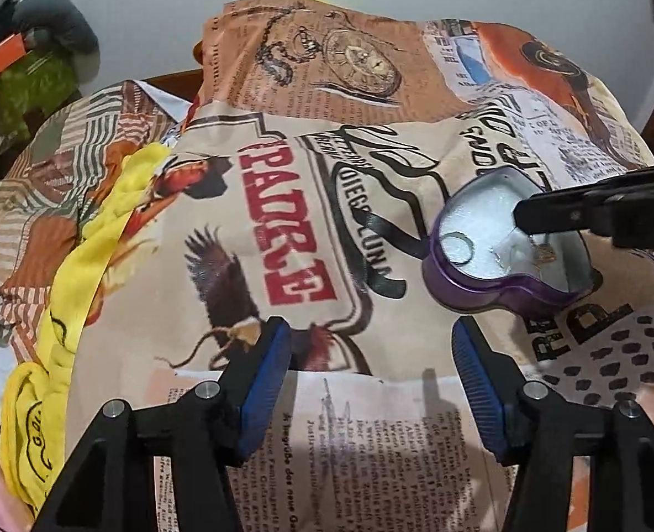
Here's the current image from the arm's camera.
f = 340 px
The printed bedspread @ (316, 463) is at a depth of 12.6 centimeters.
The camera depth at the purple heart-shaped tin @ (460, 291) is 17.0 centimeters.
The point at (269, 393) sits 9.7 centimeters from the camera.
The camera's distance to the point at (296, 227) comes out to 19.9 centimeters.
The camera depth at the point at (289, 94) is 37.7 centimeters.
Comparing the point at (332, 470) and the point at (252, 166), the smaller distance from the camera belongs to the point at (332, 470).
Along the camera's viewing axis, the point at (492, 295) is 16.8 centimeters out.
